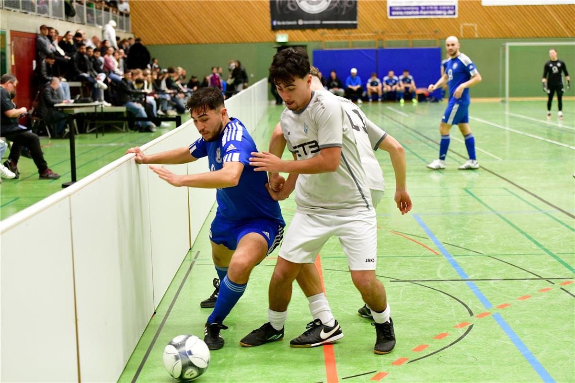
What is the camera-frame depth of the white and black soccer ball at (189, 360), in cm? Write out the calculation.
Opposite edges: (162, 357), (210, 357)
Real size across the view ≈ 28.5 cm
Size in the image = 210 − 162 = 48 px
Focal length ≈ 670 px
Distance = focal length × real size ÷ size in the image = 670 × 28.5 ÷ 48 = 397.8 cm
